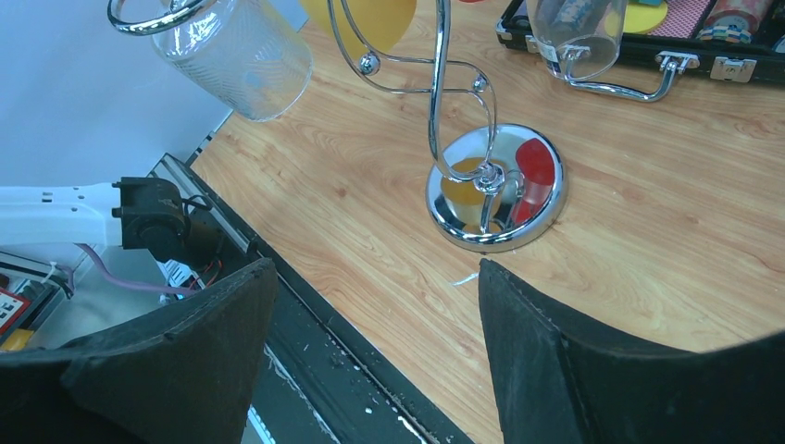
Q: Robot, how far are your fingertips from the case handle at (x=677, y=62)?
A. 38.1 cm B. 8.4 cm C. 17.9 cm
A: A.
